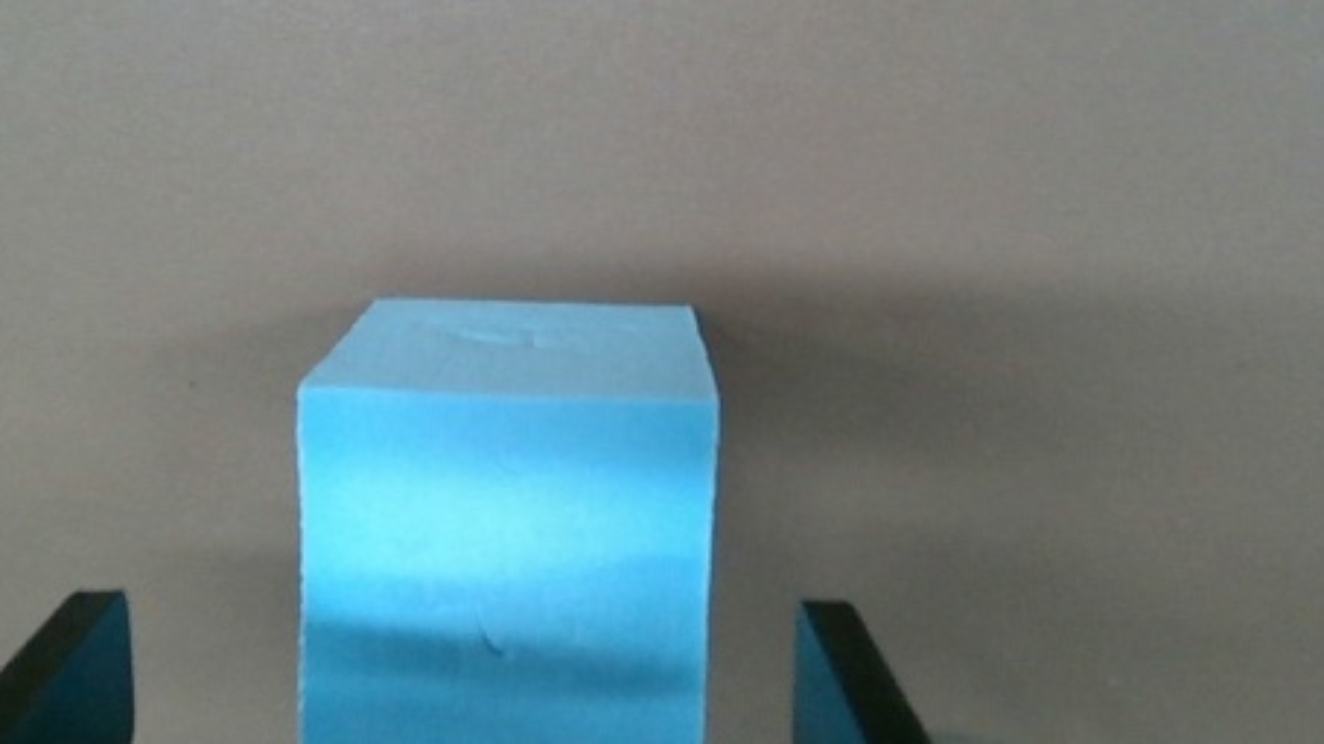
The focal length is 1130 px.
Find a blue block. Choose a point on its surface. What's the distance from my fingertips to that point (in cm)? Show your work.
Where the fingertips would meet: pixel (472, 622), depth ~ 16.4 cm
Blue block: pixel (503, 456), depth ~ 15.5 cm
Forward = object depth - fingertip depth = 15.5 - 16.4 = -0.9 cm
Right of the fingertips ~ 0.5 cm
Down from the fingertips ~ -2.6 cm
Total distance = sqrt(forward**2 + right**2 + down**2) = sqrt((-0.9)**2 + 0.5**2 + (-2.6)**2) = 2.8 cm
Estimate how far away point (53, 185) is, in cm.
22.4
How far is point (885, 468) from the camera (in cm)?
22.3
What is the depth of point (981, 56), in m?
0.212
